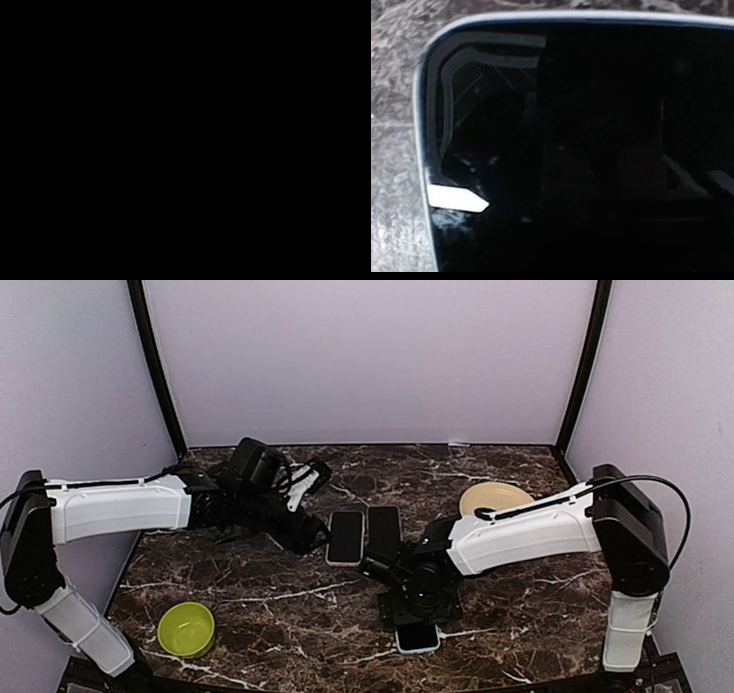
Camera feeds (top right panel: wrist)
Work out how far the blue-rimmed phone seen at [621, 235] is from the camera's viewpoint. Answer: 2.9in, roughly.
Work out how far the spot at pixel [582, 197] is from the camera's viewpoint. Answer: 2.9in, roughly.
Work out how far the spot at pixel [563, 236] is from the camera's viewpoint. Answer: 3.0in, roughly.
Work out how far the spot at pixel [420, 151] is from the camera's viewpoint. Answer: 3.4in, roughly.
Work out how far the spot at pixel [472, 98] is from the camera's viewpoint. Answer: 3.0in, roughly.
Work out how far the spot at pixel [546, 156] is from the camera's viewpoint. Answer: 3.0in, roughly.
